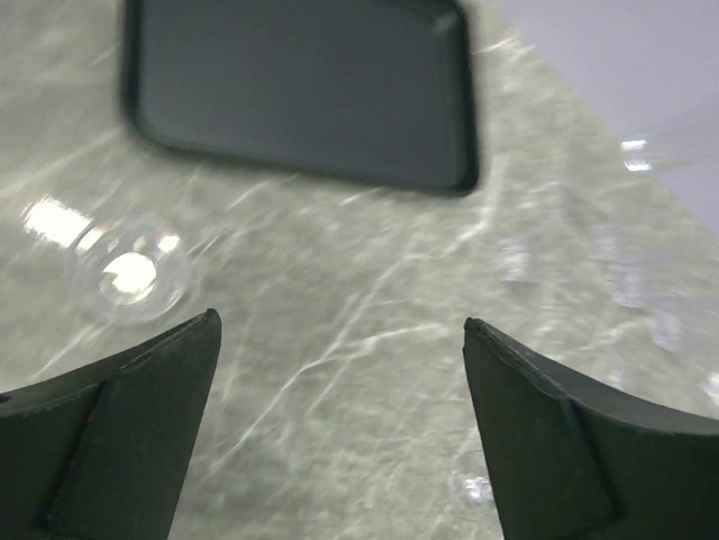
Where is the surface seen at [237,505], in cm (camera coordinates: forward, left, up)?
(33.2, 9.2, -17.7)

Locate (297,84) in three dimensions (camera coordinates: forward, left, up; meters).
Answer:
(0.395, 0.055, 0.169)

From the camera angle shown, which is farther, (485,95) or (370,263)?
(485,95)

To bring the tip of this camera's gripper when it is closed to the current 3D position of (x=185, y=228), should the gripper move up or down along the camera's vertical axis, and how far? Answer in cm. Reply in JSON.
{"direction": "up", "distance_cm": 5.1}

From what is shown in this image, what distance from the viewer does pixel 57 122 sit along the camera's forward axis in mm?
303

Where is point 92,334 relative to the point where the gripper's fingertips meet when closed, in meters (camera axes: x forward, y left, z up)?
(0.150, 0.176, -0.025)

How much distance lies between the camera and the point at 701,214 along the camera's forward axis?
713 mm

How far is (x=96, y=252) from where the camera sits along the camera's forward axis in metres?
0.31

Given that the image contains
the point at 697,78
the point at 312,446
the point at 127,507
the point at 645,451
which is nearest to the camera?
the point at 645,451

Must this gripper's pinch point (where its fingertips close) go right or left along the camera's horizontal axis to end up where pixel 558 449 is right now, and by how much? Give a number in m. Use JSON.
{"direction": "right", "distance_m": 0.042}

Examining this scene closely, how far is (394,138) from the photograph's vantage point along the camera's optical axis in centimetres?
44.1

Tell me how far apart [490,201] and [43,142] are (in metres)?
0.42

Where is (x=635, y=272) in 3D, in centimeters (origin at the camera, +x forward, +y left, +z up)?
(62.3, -39.6, 0.0)

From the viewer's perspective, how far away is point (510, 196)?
0.52 m

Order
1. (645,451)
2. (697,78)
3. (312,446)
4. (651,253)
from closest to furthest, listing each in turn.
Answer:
(645,451)
(312,446)
(697,78)
(651,253)

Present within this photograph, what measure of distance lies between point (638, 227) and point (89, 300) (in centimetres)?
69.2

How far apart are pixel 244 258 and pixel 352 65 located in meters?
0.22

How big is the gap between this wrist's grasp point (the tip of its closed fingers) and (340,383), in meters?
0.25

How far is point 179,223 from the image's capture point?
1.098 ft

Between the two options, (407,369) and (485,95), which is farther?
(485,95)

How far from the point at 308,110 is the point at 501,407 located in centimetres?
34.9

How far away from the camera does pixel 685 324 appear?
2.213 ft

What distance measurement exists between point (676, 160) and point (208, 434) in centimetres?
48.8

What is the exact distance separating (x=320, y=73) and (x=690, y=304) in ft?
2.19

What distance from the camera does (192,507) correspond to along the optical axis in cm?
31.7

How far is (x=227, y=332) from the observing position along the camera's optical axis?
0.34m
